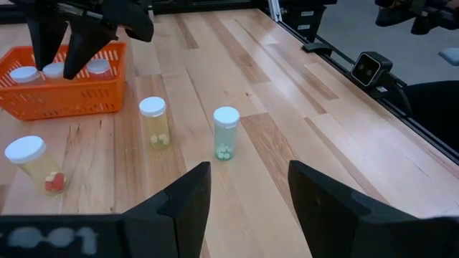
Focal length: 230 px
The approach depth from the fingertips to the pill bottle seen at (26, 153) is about 0.075 meters.
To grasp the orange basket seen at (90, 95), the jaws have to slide left.
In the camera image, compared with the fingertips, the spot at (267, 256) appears lower.
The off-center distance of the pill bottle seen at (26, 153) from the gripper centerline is 0.180 meters to the left.
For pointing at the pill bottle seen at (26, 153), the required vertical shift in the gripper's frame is down.
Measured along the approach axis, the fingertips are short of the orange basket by 0.190 meters.
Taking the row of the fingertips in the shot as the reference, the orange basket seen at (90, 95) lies above it.
